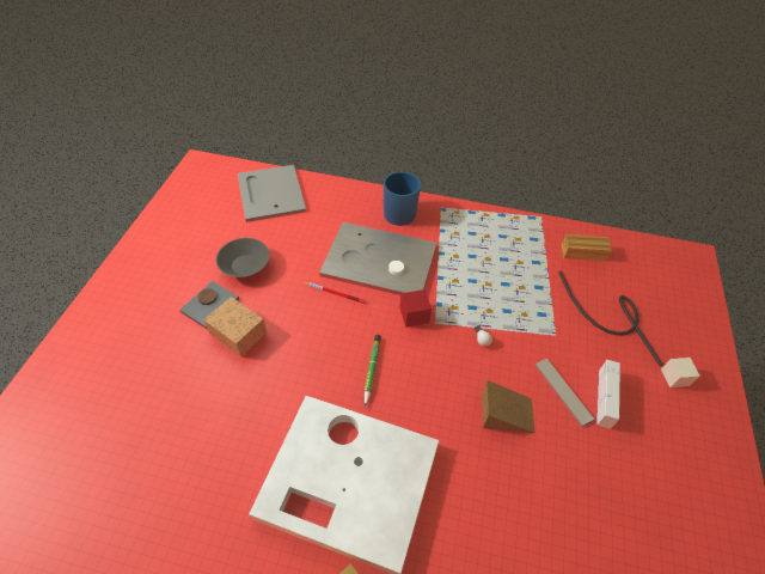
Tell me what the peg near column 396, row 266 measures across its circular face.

28 mm.

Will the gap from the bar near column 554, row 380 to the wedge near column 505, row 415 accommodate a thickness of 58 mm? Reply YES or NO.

NO.

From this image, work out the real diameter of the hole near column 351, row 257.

37 mm.

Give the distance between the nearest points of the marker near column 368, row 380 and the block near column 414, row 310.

49 mm.

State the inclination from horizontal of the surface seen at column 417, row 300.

0°.

